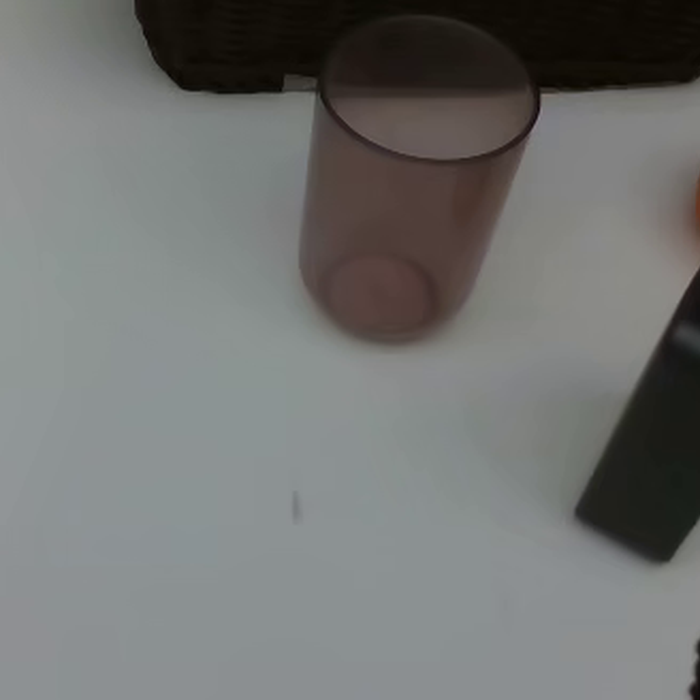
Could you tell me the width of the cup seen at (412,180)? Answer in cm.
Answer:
6.5 centimeters
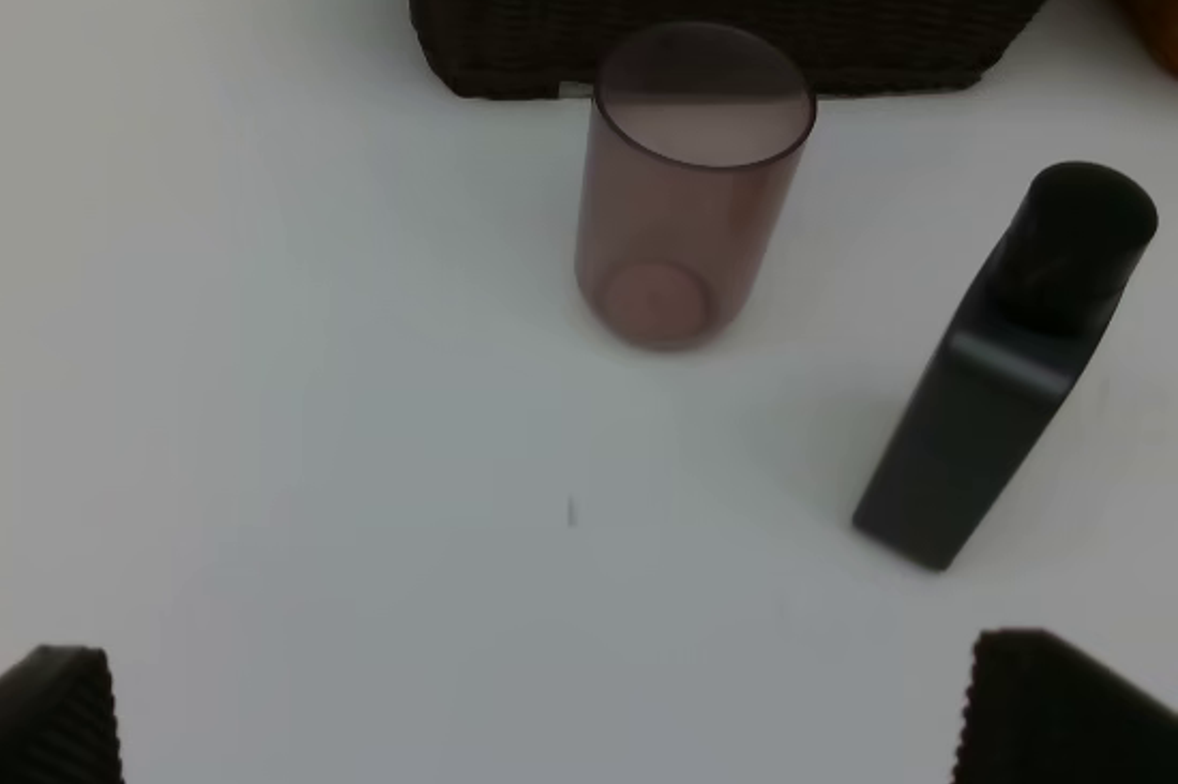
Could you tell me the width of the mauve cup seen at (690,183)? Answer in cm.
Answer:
6.3 centimeters
